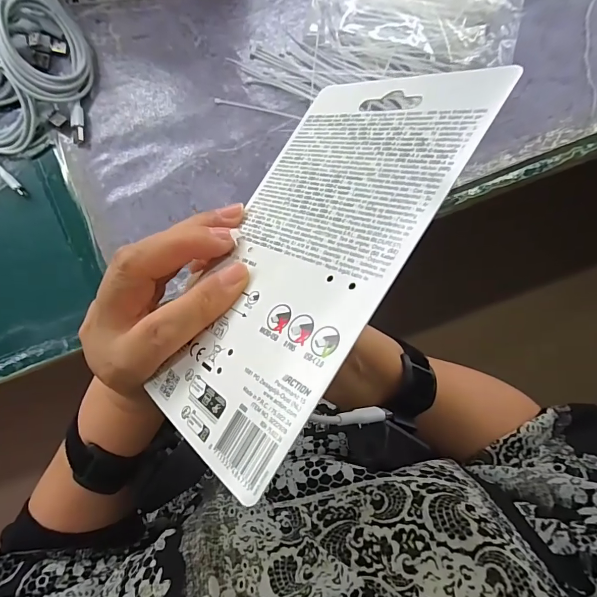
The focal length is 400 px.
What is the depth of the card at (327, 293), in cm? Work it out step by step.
Edges: (512, 66), (242, 506)
Actual size ≈ 21.8 cm
Apparent size = √((512 − 242)² + (506 − 66)²) = 516 px
Distance = focal length × actual size ÷ apparent size = 400 × 21.8 ÷ 516 = 16.9 cm
